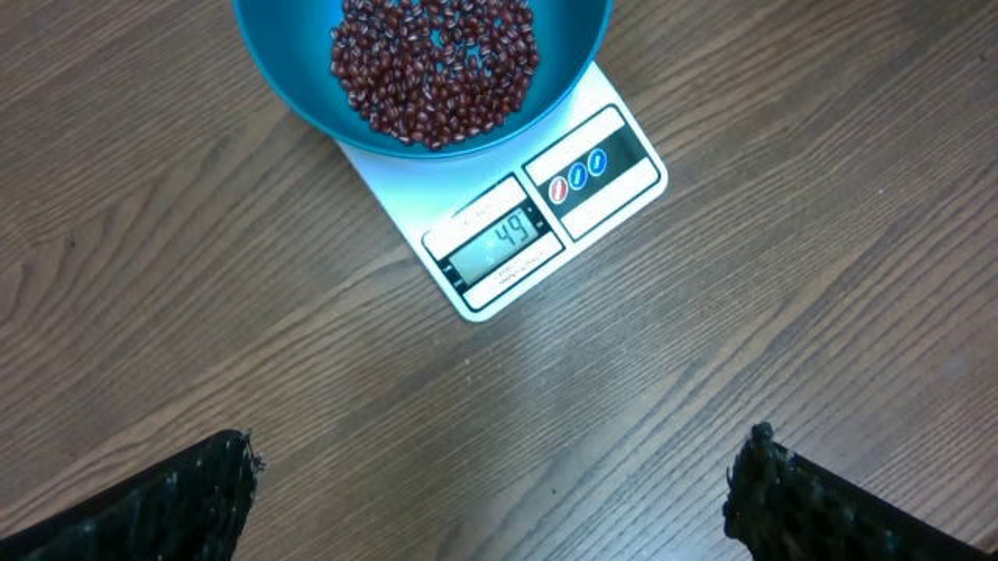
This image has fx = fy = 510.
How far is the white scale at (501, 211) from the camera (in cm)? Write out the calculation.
Physical size: about 15.2 cm
Edges: (406, 237), (615, 90)
Apparent size = sqrt((615 - 406)^2 + (237 - 90)^2) = 256 px
Depth = focal length * physical size / apparent size = 510 * 15.2 / 256 = 30.3 cm
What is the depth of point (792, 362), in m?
0.321
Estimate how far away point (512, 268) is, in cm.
30.2
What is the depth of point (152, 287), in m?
0.313
